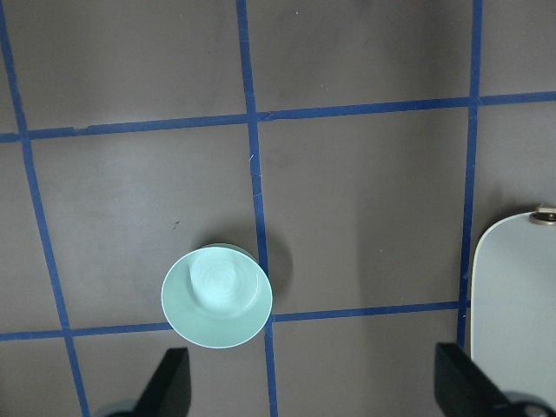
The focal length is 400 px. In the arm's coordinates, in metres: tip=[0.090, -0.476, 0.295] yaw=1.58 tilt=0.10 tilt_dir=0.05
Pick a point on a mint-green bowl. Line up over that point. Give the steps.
Mint-green bowl: at (217, 291)
Where the gripper would land: (290, 208)
Gap right in the picture ≈ -0.087 m
Gap up in the picture ≈ -0.099 m
Picture right, in the arm's axes = (cos(yaw), sin(yaw)) = (cos(1.58), sin(1.58)) = (-0.009, 1.000)
Picture up, in the arm's axes = (-sin(yaw), cos(yaw)) = (-1.000, -0.009)
Move = gap right · picture right + gap up · picture up = -0.087 · (-0.009, 1.000) + (-0.099) · (-1.000, -0.009) = (0.100, -0.086) m
Target = tip + move = (0.090, -0.476) + (0.100, -0.086) = (0.190, -0.562) m
Length of the move = √(0.100² + (-0.086)²) = 0.132 m
Lined up to begin with (within 0.02 m)? 0.132 ≥ 0.02, so no
